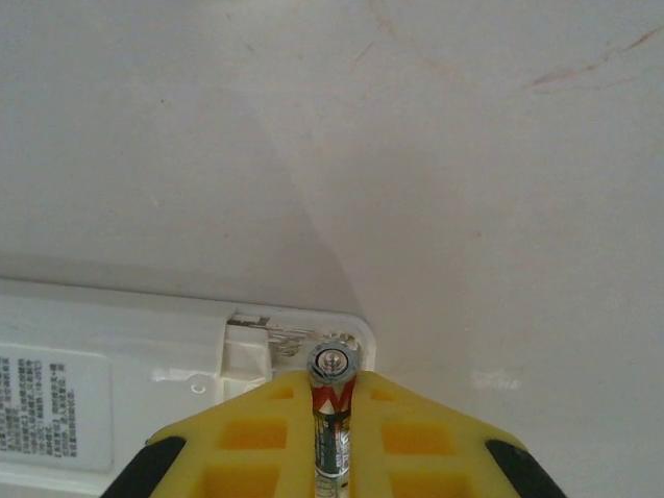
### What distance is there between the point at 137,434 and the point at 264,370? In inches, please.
around 1.4 in

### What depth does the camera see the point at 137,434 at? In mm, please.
around 99 mm

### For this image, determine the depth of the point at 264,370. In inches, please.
around 3.7 in

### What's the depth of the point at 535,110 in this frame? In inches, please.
around 3.8 in

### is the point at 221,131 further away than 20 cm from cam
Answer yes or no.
no

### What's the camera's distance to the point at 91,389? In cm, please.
around 10.1 cm

